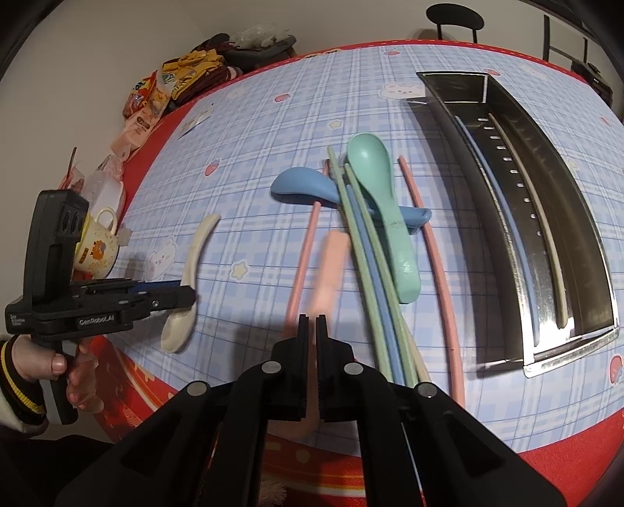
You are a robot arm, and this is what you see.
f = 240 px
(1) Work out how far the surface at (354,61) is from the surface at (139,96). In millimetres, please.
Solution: Around 668 mm
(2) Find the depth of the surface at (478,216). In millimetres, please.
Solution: Around 147 mm
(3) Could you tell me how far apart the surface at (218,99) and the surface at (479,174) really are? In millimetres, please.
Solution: Around 542 mm
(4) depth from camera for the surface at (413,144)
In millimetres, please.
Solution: Around 194 mm
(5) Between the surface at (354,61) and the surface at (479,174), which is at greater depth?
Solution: The surface at (354,61)
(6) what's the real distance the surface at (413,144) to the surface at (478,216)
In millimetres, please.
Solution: Around 95 mm
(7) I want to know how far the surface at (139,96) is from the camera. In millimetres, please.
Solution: Around 480 mm
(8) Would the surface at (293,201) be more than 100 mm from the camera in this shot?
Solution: Yes
